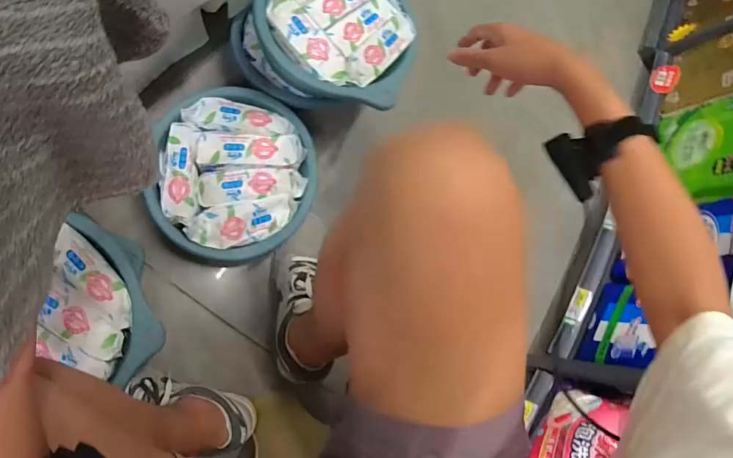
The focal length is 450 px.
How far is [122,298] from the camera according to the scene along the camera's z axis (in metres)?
0.49

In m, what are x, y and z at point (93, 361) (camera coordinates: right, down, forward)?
(-0.331, 0.151, 0.455)

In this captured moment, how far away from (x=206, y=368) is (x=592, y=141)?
2.055ft

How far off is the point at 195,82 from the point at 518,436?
0.72m

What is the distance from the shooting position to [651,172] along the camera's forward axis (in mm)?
321

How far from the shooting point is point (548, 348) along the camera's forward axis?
86.8 centimetres

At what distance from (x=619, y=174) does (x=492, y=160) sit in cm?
13.4

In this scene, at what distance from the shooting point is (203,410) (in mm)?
534

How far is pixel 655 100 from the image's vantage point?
3.658ft

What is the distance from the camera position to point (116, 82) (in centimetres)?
16.8

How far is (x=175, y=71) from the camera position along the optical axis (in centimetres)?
71.4

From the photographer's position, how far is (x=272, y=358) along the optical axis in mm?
700

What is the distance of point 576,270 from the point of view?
0.93 metres

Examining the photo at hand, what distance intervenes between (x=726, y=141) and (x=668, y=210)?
804mm

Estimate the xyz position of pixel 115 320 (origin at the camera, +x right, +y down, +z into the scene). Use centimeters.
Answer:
(-30.4, 10.4, 47.7)

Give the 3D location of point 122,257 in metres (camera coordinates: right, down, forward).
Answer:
(-0.298, 0.030, 0.494)

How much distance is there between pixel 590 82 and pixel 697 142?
31.44 inches
